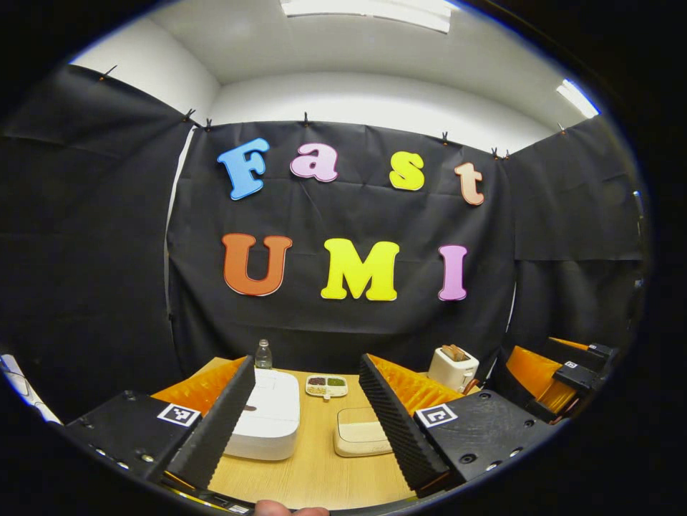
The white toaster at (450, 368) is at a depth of 62.3 centimetres.
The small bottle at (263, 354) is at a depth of 64.3 centimetres.
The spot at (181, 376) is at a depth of 79.0 centimetres.
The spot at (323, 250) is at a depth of 94.2 centimetres.
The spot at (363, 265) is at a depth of 95.0 centimetres.
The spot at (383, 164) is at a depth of 95.9 centimetres.
